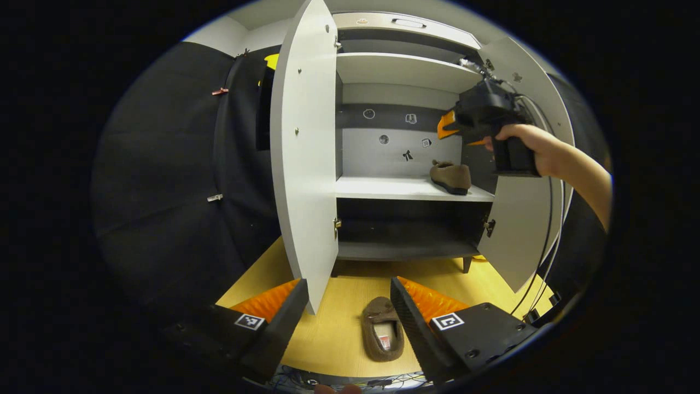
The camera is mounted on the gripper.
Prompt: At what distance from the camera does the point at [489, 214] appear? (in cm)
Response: 39.8

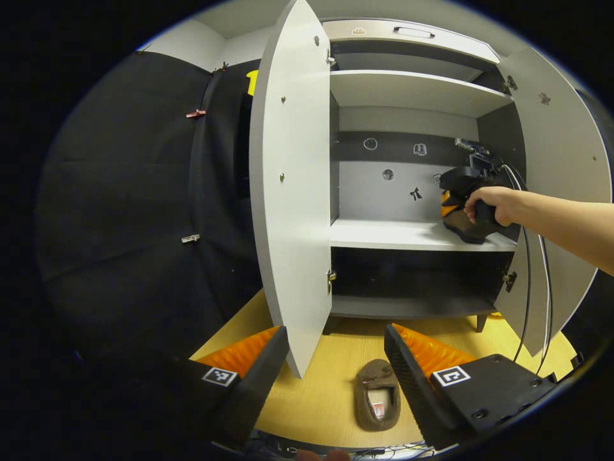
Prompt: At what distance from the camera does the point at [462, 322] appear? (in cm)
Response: 43.5

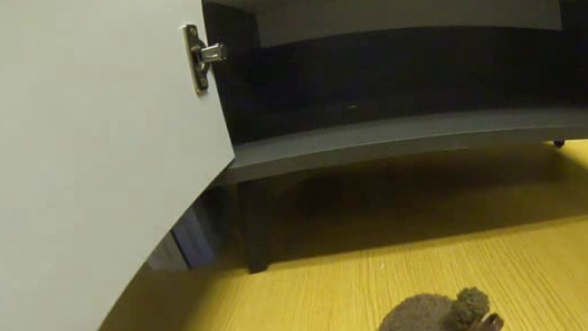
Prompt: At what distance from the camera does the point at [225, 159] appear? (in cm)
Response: 29.2

